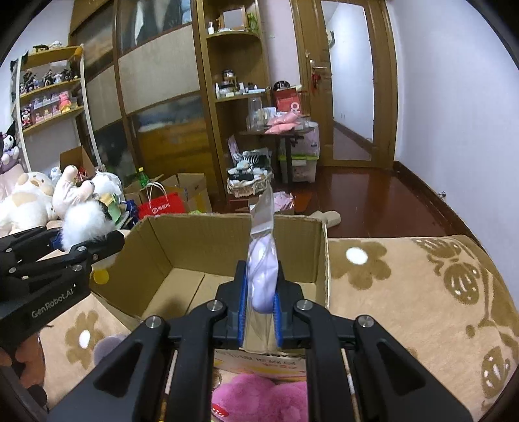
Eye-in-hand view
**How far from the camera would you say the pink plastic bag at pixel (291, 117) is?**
36.0in.

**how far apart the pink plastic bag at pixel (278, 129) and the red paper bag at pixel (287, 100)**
25.0in.

